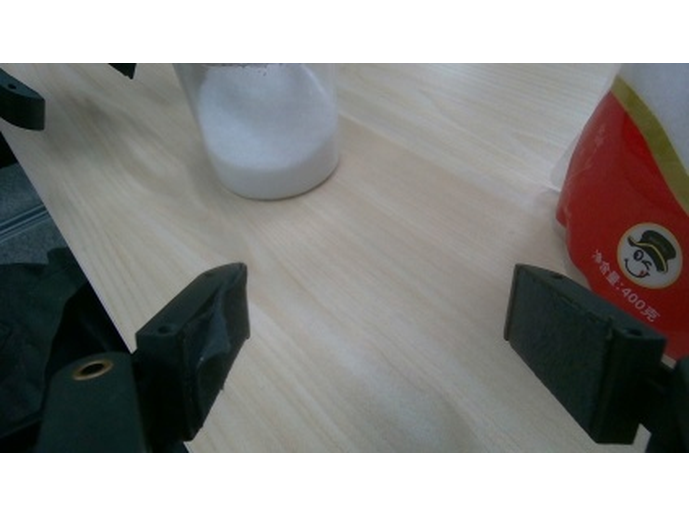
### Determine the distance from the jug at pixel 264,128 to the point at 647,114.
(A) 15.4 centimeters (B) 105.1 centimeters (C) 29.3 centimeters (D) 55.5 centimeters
(A) 15.4 centimeters

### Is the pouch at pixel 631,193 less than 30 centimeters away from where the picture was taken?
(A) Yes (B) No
(A) Yes

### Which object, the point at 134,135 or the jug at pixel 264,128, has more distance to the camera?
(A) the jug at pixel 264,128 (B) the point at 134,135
(B) the point at 134,135

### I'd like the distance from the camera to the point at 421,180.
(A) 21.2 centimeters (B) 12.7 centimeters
(A) 21.2 centimeters

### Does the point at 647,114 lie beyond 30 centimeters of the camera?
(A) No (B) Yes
(A) No

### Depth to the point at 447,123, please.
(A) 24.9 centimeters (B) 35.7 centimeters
(A) 24.9 centimeters

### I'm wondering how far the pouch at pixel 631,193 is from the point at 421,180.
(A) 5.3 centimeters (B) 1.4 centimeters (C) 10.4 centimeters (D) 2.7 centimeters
(C) 10.4 centimeters

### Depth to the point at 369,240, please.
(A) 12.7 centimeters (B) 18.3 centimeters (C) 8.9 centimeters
(B) 18.3 centimeters

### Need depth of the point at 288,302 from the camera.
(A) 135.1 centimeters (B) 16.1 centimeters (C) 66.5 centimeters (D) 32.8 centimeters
(B) 16.1 centimeters

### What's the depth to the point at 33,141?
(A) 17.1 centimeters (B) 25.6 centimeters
(B) 25.6 centimeters

